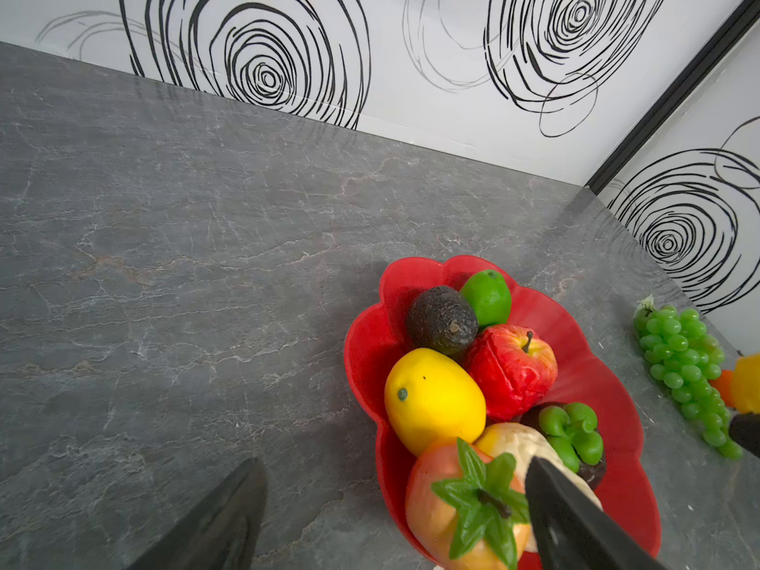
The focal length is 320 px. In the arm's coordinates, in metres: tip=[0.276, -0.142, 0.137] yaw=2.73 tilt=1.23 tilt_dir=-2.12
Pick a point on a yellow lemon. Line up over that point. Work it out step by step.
Yellow lemon: at (433, 396)
Going straight down, the gripper lands at: (309, 537)
Error right in the image: about 0.049 m
Error up in the image: about 0.057 m
Image right, in the arm's axes = (cos(yaw), sin(yaw)) = (cos(2.73), sin(2.73)) = (-0.916, 0.400)
Image up, in the arm's axes = (-sin(yaw), cos(yaw)) = (-0.400, -0.916)
Move = error right * image right + error up * image up = 0.049 * (-0.916, 0.400) + 0.057 * (-0.400, -0.916) = (-0.068, -0.033) m
Goal = tip + move = (0.276, -0.142) + (-0.068, -0.033) = (0.208, -0.175) m
Distance to move = sqrt((-0.068)^2 + (-0.033)^2) = 0.076 m
Already lined up (within 0.02 m)? 0.076 >= 0.02, so no
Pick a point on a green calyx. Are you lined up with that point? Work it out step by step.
Green calyx: at (569, 424)
Going straight down, the gripper lands at: (309, 537)
Error right in the image: about 0.162 m
Error up in the image: about 0.060 m
Image right, in the arm's axes = (cos(yaw), sin(yaw)) = (cos(2.73), sin(2.73)) = (-0.916, 0.400)
Image up, in the arm's axes = (-sin(yaw), cos(yaw)) = (-0.400, -0.916)
Move = error right * image right + error up * image up = 0.162 * (-0.916, 0.400) + 0.060 * (-0.400, -0.916) = (-0.172, 0.010) m
Goal = tip + move = (0.276, -0.142) + (-0.172, 0.010) = (0.104, -0.132) m
Distance to move = sqrt((-0.172)^2 + 0.010^2) = 0.172 m
Lined up (within 0.02 m)? 0.172 >= 0.02, so no
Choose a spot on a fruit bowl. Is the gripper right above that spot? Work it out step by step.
Fruit bowl: at (376, 345)
Going straight down, the gripper lands at: (309, 537)
Error right in the image: about 0.025 m
Error up in the image: about 0.109 m
Image right, in the arm's axes = (cos(yaw), sin(yaw)) = (cos(2.73), sin(2.73)) = (-0.916, 0.400)
Image up, in the arm's axes = (-sin(yaw), cos(yaw)) = (-0.400, -0.916)
Move = error right * image right + error up * image up = 0.025 * (-0.916, 0.400) + 0.109 * (-0.400, -0.916) = (-0.067, -0.090) m
Goal = tip + move = (0.276, -0.142) + (-0.067, -0.090) = (0.209, -0.232) m
Distance to move = sqrt((-0.067)^2 + (-0.090)^2) = 0.112 m
Lined up (within 0.02 m)? 0.112 >= 0.02, so no
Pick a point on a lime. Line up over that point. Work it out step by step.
Lime: at (487, 293)
Going straight down, the gripper lands at: (309, 537)
Error right in the image: about 0.114 m
Error up in the image: about 0.159 m
Image right, in the arm's axes = (cos(yaw), sin(yaw)) = (cos(2.73), sin(2.73)) = (-0.916, 0.400)
Image up, in the arm's axes = (-sin(yaw), cos(yaw)) = (-0.400, -0.916)
Move = error right * image right + error up * image up = 0.114 * (-0.916, 0.400) + 0.159 * (-0.400, -0.916) = (-0.168, -0.100) m
Goal = tip + move = (0.276, -0.142) + (-0.168, -0.100) = (0.108, -0.242) m
Distance to move = sqrt((-0.168)^2 + (-0.100)^2) = 0.196 m
Already lined up (within 0.02 m)? 0.196 >= 0.02, so no
